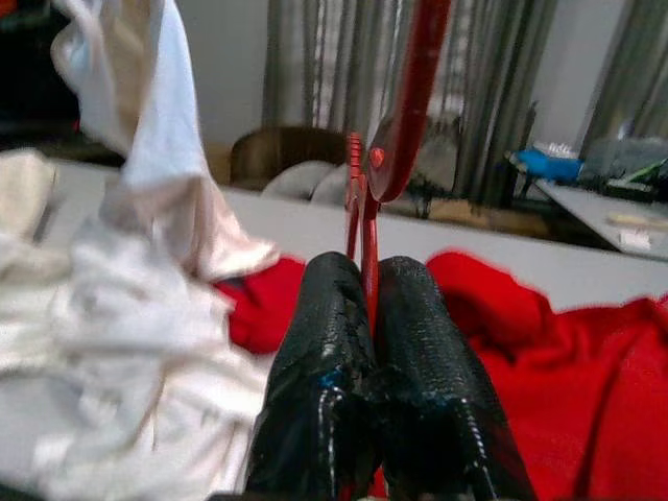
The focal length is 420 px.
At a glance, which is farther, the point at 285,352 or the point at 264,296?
the point at 264,296

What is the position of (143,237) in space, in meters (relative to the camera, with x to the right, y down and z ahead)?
(-0.180, -0.005, 0.403)

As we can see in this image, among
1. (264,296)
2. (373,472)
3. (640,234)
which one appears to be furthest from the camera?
(640,234)

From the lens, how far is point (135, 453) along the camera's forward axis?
0.274 m

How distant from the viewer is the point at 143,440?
28.2cm

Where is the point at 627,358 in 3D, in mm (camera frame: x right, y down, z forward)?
(190, 74, 268)

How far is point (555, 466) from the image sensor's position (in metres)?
0.218

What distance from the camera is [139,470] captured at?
26.4cm

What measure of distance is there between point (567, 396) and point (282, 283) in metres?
0.331

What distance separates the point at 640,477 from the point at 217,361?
0.873 feet

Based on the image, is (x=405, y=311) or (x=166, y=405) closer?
(x=405, y=311)

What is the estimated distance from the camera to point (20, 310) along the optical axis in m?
0.365

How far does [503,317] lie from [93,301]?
0.325m

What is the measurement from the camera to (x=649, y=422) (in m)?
0.222

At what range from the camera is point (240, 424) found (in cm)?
30.5

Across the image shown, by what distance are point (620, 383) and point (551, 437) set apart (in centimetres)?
5.8

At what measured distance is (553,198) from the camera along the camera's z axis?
4.117ft

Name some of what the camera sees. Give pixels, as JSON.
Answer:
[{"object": "red hanger", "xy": [391, 157]}]
